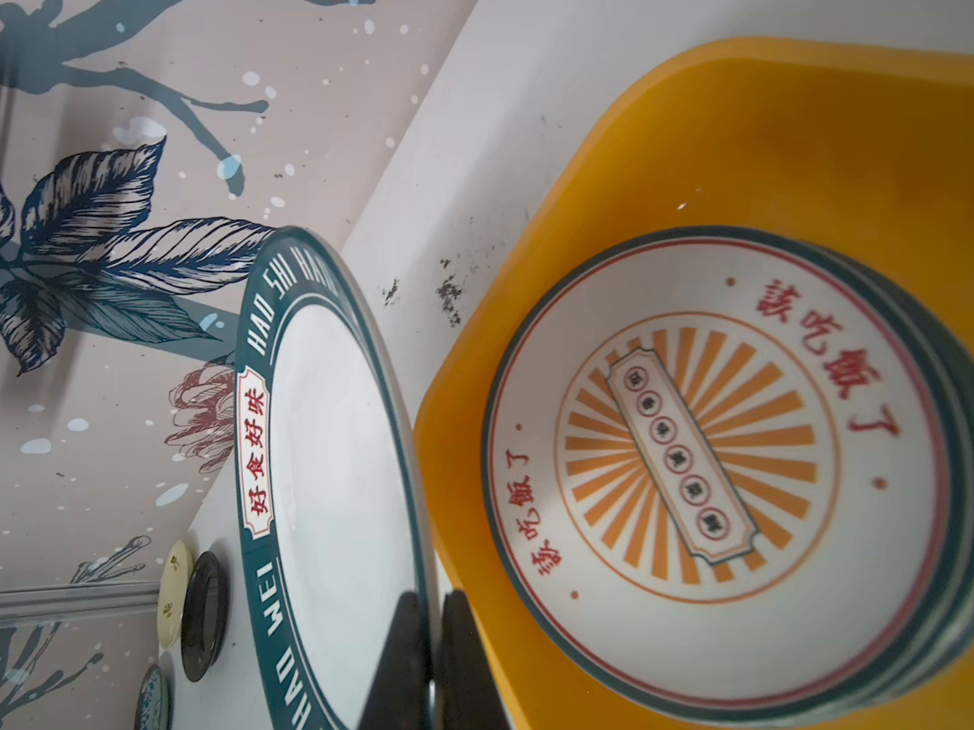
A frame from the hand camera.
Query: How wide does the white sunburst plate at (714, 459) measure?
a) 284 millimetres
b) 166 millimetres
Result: b
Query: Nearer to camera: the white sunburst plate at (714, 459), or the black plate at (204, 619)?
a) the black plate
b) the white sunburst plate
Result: b
